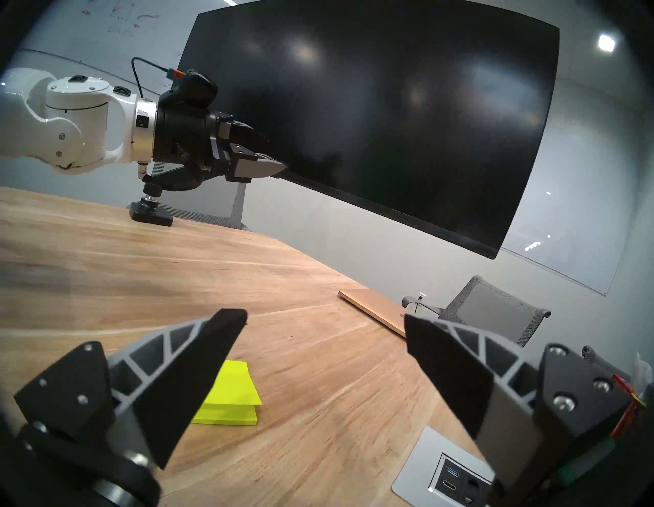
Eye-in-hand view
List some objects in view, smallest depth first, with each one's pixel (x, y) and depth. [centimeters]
- yellow sticky note pad: [233, 397]; 19.6 cm
- large black television: [430, 117]; 32.5 cm
- gray mesh office chair: [480, 304]; 115.9 cm
- gray mesh office chair: [233, 221]; 128.6 cm

